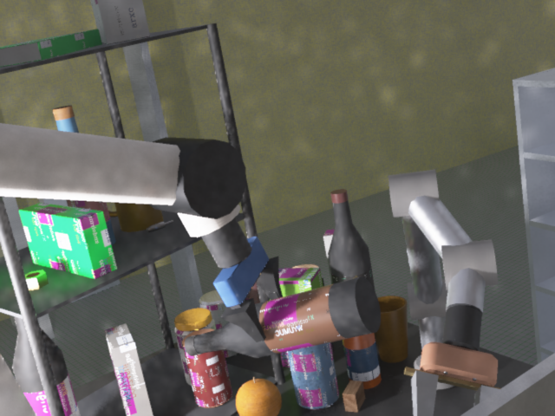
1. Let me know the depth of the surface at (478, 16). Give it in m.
approximately 5.18m
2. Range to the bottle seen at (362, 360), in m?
approximately 1.27m
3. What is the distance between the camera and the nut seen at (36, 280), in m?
approximately 1.09m
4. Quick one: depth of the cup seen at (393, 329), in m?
approximately 1.33m
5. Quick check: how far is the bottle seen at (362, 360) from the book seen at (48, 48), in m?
approximately 0.70m
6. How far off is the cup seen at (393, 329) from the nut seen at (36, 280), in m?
approximately 0.61m
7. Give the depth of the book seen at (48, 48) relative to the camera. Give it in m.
approximately 1.01m
